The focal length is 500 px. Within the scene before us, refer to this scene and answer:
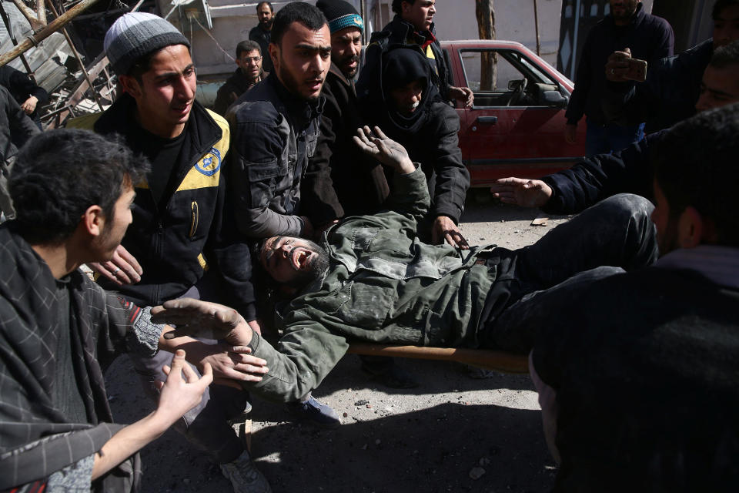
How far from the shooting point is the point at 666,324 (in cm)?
92

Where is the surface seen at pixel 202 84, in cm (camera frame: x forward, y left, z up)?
(991, 329, 319)

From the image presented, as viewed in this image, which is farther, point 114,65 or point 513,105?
point 513,105

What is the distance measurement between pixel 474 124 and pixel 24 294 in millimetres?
4591

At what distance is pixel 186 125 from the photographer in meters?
2.25

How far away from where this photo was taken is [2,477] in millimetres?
1161

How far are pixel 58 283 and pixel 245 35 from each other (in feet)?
36.2

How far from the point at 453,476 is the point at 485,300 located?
856 mm

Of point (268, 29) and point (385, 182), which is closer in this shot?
point (385, 182)

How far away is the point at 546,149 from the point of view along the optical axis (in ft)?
17.4

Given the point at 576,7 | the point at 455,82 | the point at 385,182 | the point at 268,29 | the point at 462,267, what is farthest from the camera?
the point at 576,7

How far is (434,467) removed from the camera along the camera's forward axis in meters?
2.46

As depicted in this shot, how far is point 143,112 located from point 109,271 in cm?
69

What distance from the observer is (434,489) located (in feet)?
7.70

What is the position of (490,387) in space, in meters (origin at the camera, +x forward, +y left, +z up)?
(2.96, -0.71, -0.83)

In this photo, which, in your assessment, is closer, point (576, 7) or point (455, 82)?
point (455, 82)

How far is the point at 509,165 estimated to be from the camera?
539cm

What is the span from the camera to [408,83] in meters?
3.26

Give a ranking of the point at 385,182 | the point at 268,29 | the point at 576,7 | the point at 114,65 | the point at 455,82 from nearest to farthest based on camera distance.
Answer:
the point at 114,65, the point at 385,182, the point at 455,82, the point at 268,29, the point at 576,7

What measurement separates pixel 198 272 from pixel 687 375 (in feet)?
6.61

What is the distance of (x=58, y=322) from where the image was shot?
144 centimetres

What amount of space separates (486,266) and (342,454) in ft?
4.00

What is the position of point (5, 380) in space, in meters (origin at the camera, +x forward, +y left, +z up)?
(1.23, 0.89, -0.33)
